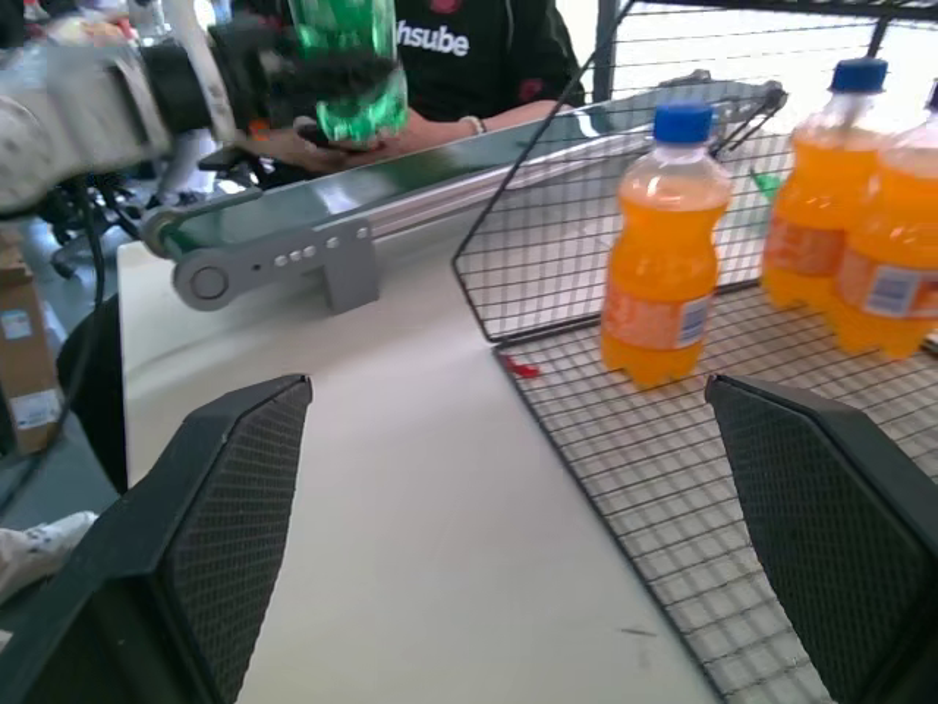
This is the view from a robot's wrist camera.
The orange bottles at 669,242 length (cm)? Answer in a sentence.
At its longest, the orange bottles at 669,242 measures roughly 15.7 cm.
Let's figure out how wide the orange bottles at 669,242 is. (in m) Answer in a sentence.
For the orange bottles at 669,242, the width is 0.051 m.
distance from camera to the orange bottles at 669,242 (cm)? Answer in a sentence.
The camera sees the orange bottles at 669,242 at a depth of 29.8 cm.
